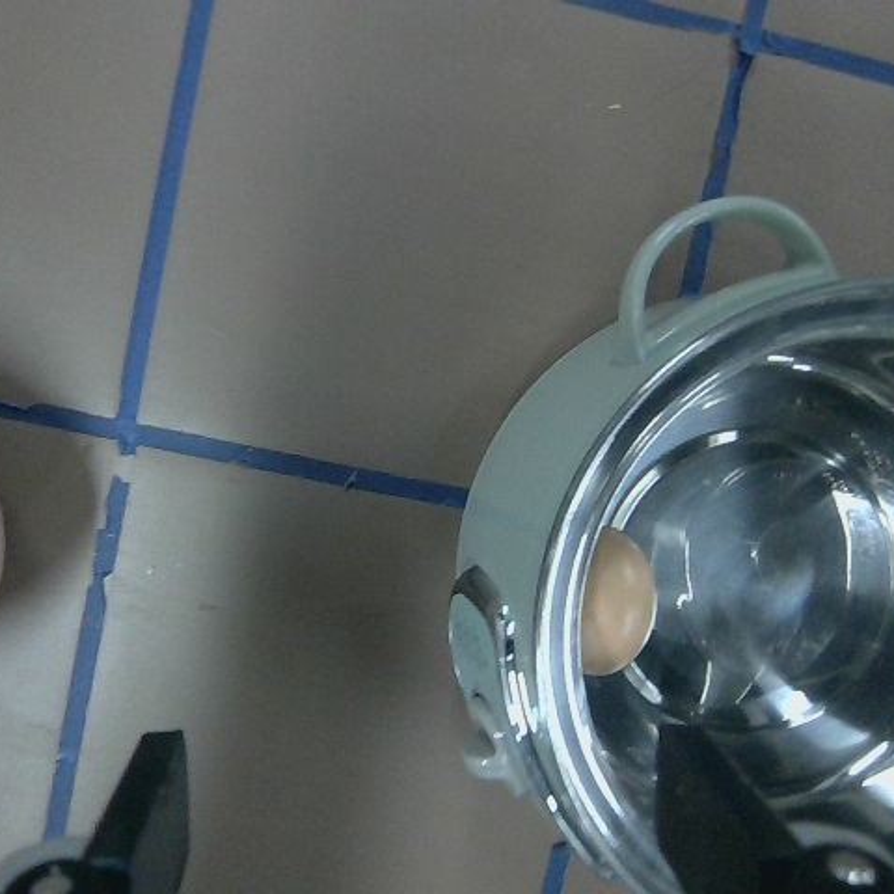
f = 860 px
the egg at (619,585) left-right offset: right by 9 centimetres
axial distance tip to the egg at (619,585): 18 centimetres
